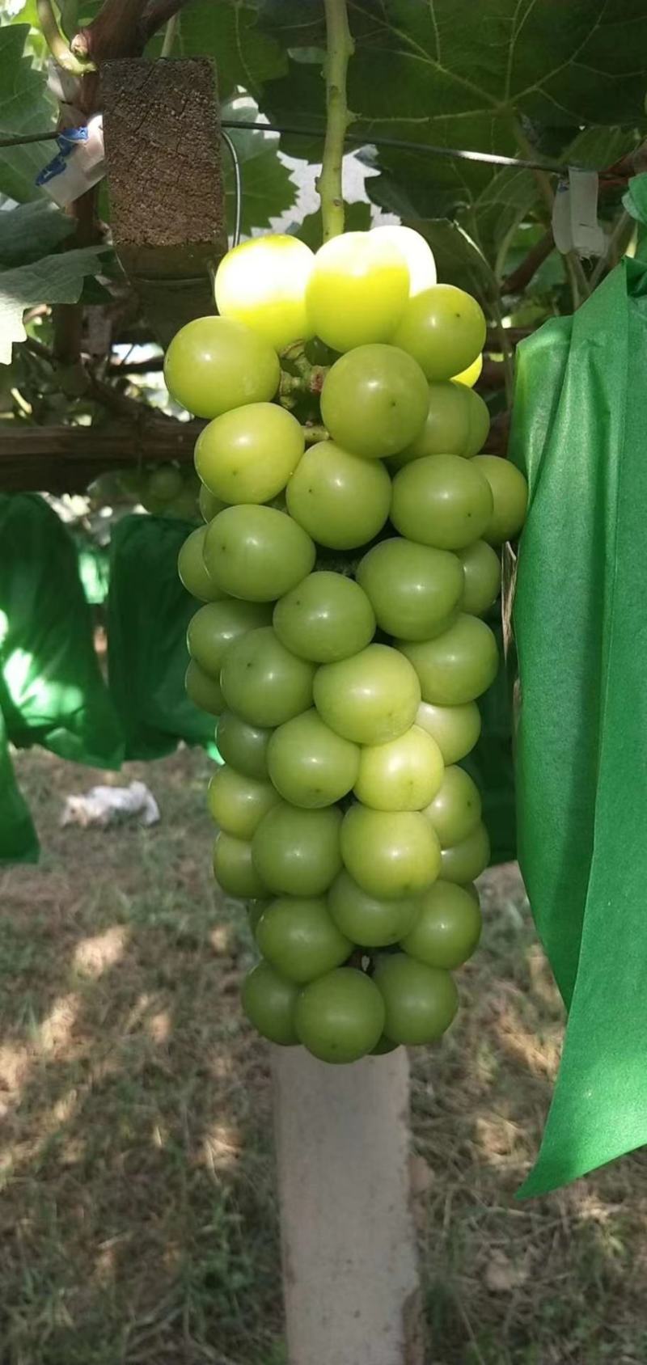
<question>I'm about to grab the green grape located at (357,291). How wide is it, in m?</question>
<answer>approximately 0.029 m</answer>
<question>Does the grape cluster located at (343,624) measure wider than 0.036 m across? (yes/no)</question>
<answer>yes</answer>
<question>Need the grape cluster located at (343,624)'s length. Answer in m.</question>
<answer>approximately 0.209 m</answer>
